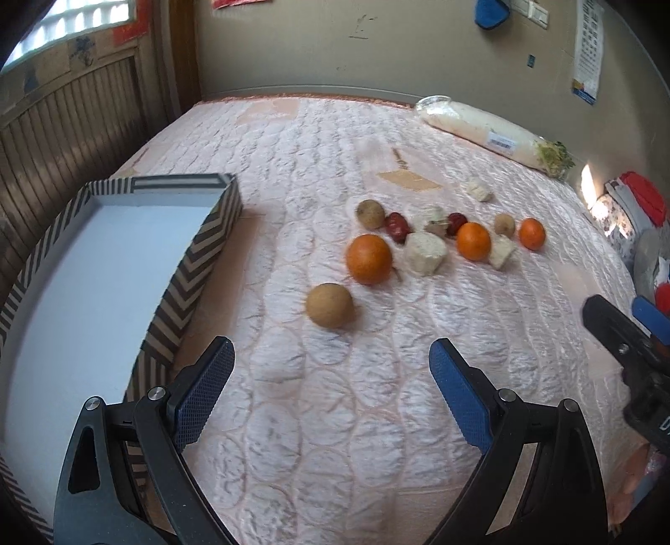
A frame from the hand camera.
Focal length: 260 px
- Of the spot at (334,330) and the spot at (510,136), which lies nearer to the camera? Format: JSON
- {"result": "spot at (334,330)"}
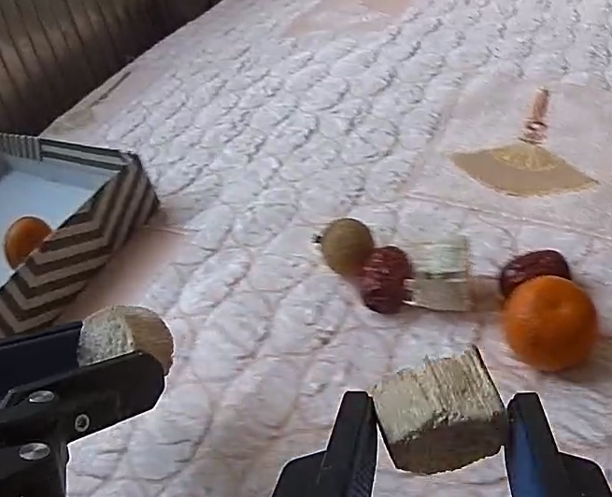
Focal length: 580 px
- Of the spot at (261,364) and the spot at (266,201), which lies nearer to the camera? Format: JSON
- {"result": "spot at (261,364)"}
